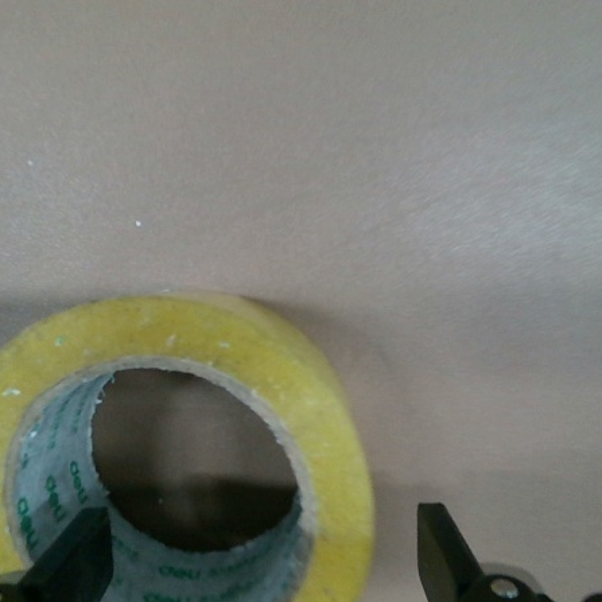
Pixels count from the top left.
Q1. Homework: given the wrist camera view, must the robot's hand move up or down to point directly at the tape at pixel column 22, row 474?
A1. Pointing the TCP at the tape at pixel column 22, row 474 means moving it in the image up.

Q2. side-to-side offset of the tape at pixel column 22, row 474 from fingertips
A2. Lining my fingers up with the tape at pixel column 22, row 474 takes a sideways move of 0.063 metres left.

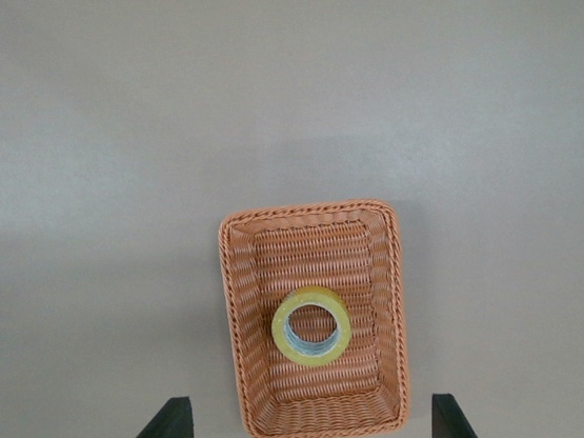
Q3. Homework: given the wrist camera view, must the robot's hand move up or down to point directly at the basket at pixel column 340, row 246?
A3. Pointing the TCP at the basket at pixel column 340, row 246 means moving it in the image up.

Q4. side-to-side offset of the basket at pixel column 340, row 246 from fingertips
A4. Lining my fingers up with the basket at pixel column 340, row 246 takes a sideways move of 0.017 metres right.

